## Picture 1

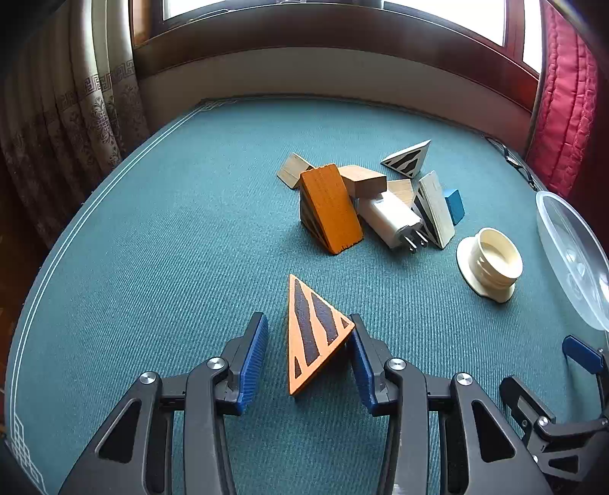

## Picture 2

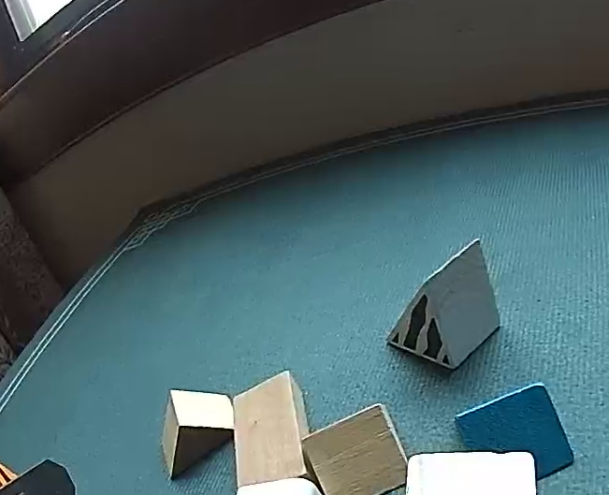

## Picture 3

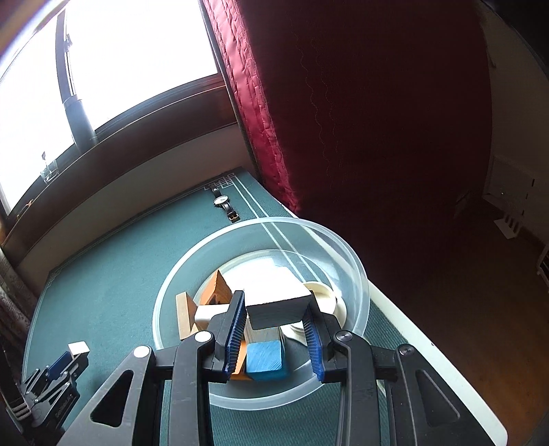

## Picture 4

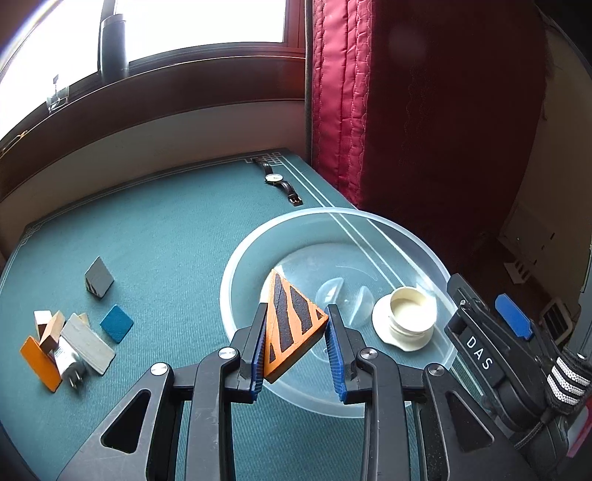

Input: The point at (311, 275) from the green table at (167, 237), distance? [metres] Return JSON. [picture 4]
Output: {"result_m": 0.197}
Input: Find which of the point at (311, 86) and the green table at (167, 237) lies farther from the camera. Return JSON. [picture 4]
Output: {"result": "point at (311, 86)"}
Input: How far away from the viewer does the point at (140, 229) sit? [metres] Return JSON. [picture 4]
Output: {"result_m": 0.281}
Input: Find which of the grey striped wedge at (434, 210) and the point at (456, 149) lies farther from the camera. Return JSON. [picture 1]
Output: {"result": "point at (456, 149)"}
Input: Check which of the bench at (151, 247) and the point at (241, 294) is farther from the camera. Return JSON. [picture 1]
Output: {"result": "bench at (151, 247)"}
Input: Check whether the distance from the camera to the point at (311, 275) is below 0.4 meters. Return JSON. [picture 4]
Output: {"result": true}
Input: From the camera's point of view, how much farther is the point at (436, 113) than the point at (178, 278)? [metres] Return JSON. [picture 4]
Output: {"result_m": 0.057}
